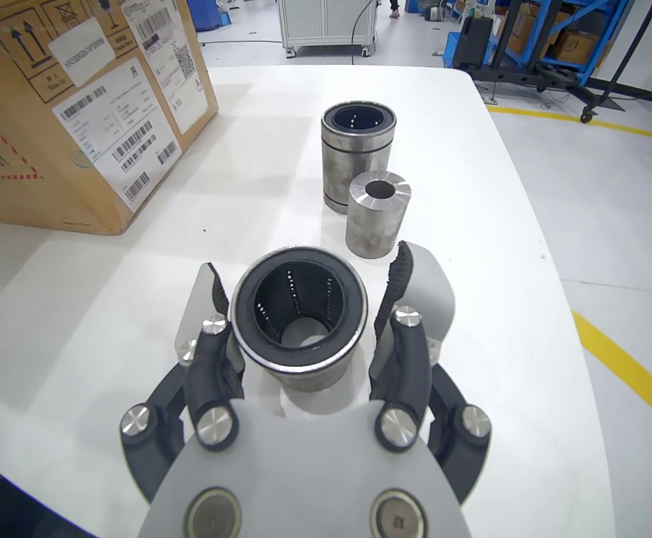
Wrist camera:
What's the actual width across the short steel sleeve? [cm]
~4 centimeters.

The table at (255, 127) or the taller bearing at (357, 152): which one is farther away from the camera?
The table.

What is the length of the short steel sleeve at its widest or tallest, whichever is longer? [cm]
~6 centimeters.

